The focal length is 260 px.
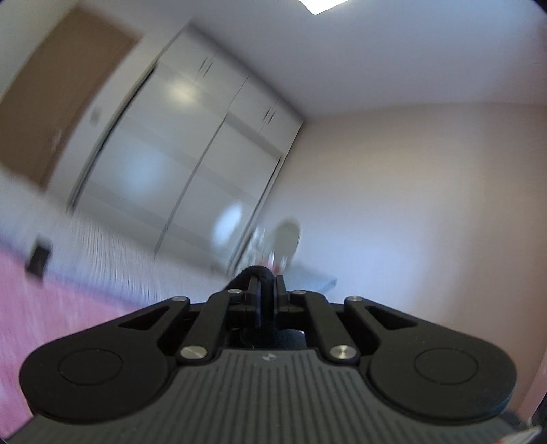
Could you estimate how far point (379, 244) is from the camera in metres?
1.55

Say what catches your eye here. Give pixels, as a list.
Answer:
- pink bedspread [51, 307]

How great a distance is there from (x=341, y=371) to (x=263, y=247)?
7.528 feet

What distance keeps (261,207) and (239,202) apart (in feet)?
0.79

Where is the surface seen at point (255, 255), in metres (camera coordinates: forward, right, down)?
(2.361, -0.136, 0.334)

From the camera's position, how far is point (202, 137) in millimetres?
2228

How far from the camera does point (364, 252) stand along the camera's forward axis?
160.5cm

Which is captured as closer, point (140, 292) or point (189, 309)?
point (189, 309)

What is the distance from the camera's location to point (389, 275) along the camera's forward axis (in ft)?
4.66

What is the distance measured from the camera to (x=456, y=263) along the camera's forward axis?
1.13 m

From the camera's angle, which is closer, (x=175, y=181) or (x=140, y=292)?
(x=140, y=292)

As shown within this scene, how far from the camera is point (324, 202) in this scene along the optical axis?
2.04 meters

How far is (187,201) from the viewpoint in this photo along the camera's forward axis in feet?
7.38

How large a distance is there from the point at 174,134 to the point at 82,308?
183.2 centimetres

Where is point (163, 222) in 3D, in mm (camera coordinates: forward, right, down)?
(2156, -967, 22)

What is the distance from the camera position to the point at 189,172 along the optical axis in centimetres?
221.7

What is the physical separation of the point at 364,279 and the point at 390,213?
1.571 ft
